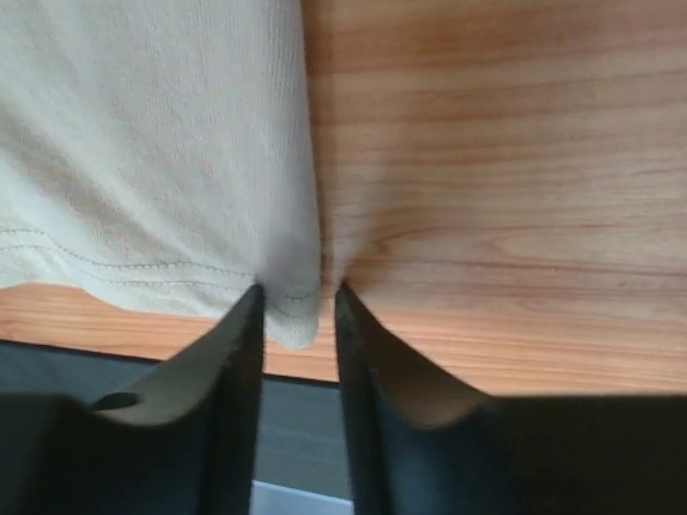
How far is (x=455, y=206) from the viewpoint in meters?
0.114

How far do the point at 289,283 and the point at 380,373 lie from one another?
0.054 m

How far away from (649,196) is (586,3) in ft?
0.130

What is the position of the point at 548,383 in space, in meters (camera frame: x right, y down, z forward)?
(0.057, 0.035, 0.158)

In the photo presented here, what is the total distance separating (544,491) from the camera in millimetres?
32

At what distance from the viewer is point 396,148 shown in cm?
10.5

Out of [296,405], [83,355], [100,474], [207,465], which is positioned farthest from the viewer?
[83,355]

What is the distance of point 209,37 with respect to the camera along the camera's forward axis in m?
0.090

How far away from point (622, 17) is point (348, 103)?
0.045m

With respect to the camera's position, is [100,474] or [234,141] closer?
[100,474]

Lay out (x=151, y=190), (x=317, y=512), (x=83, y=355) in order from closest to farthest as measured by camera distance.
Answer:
(x=151, y=190), (x=83, y=355), (x=317, y=512)

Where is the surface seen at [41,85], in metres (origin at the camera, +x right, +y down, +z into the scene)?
(-0.063, -0.036, 0.107)

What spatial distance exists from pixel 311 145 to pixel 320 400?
12.1cm

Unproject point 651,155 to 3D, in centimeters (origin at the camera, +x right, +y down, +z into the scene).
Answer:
(5.2, -1.7, 9.4)

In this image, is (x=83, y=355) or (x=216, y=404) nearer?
(x=216, y=404)

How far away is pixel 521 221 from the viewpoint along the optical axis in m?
0.113

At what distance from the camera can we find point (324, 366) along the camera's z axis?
186 millimetres

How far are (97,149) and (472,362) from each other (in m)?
0.114

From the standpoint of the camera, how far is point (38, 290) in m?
0.200

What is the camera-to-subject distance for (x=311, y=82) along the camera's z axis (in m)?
0.098

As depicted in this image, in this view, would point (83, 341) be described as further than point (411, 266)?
Yes

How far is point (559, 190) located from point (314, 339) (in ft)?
0.279

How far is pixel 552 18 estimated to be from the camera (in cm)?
8.0
